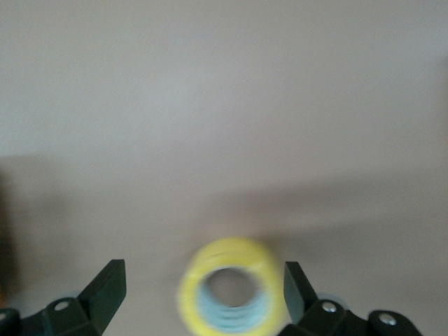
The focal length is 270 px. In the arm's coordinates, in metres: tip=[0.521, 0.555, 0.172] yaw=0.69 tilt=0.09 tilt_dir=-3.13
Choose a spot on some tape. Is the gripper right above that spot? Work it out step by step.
Tape: pixel (232, 288)
Going straight down, the gripper lands at: (226, 209)
Offset right in the picture ≈ 0.006 m
Offset up in the picture ≈ -0.097 m
Picture right, in the arm's axes = (cos(yaw), sin(yaw)) = (cos(0.69), sin(0.69)) = (0.771, 0.637)
Picture up, in the arm's axes = (-sin(yaw), cos(yaw)) = (-0.637, 0.771)
Move = offset right · picture right + offset up · picture up = 0.006 · (0.771, 0.637) + (-0.097) · (-0.637, 0.771) = (0.066, -0.071) m
Target = tip + move = (0.521, 0.555) + (0.066, -0.071) = (0.587, 0.484) m
Distance to move = √(0.066² + (-0.071)²) = 0.097 m
Lined up (within 0.02 m)? 0.097 ≥ 0.02, so no
